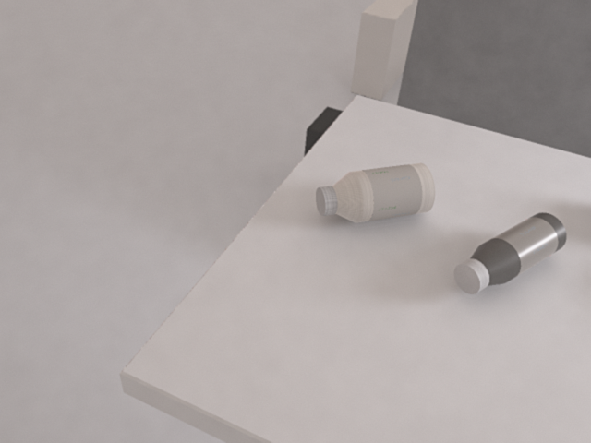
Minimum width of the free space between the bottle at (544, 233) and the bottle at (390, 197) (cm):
7.1 cm
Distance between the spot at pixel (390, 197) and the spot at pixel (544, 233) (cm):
15.2 cm
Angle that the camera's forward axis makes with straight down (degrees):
50 degrees
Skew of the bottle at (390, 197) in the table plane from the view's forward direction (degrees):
70 degrees
